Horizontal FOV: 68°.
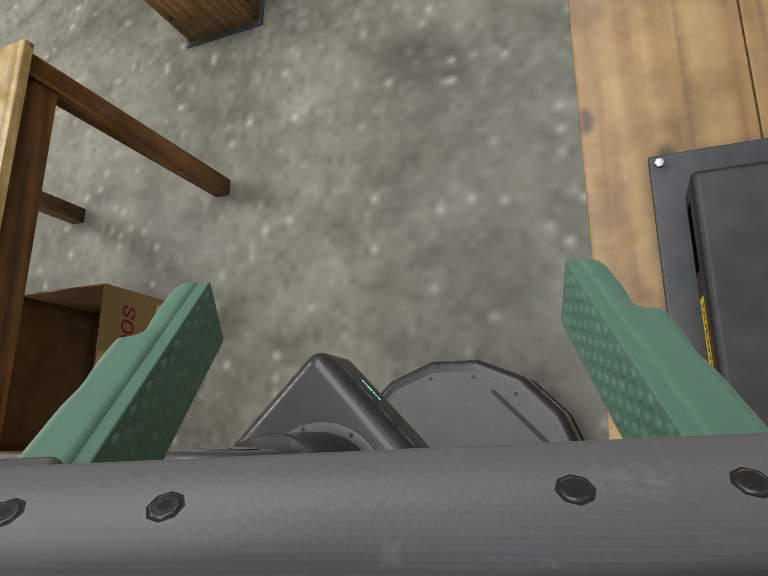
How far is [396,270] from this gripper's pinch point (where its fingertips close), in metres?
1.507

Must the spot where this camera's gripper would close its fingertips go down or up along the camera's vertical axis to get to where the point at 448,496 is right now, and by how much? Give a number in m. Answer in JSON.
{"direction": "down", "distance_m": 0.021}

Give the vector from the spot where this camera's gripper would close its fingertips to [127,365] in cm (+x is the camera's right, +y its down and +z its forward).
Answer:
(-5.7, 1.3, -4.1)

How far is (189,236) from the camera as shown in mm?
2020

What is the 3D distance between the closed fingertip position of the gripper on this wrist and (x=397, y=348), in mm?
1457

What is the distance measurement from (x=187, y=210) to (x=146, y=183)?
10.22 inches

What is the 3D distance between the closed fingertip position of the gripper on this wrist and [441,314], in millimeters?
1430

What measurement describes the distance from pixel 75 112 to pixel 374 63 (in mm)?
921

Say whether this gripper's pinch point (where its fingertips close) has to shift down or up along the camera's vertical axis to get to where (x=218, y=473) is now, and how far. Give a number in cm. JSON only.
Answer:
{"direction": "down", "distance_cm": 2.1}

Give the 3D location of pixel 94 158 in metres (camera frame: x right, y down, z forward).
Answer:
(-1.194, -0.534, 2.325)

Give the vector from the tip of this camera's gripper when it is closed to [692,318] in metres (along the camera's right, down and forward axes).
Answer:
(0.310, 0.027, 0.405)

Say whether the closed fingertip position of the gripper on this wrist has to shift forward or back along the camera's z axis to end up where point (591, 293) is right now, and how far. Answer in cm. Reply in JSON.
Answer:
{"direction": "back", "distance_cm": 2.5}

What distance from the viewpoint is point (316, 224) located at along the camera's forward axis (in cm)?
181.9

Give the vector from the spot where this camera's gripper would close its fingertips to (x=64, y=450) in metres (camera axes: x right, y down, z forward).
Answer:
(-0.057, 0.025, -0.064)

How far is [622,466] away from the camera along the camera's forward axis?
71 millimetres

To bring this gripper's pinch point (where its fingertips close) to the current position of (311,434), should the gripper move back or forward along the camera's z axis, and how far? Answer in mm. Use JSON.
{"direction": "forward", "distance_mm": 401}

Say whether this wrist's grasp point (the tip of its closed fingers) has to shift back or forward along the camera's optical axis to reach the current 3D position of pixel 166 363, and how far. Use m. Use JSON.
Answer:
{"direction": "back", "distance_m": 0.036}

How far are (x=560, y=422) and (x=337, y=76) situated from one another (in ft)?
4.472

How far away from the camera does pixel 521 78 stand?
1.657 meters

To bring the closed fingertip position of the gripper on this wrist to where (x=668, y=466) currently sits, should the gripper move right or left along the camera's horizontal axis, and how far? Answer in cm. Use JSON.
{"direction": "right", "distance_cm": 3.4}
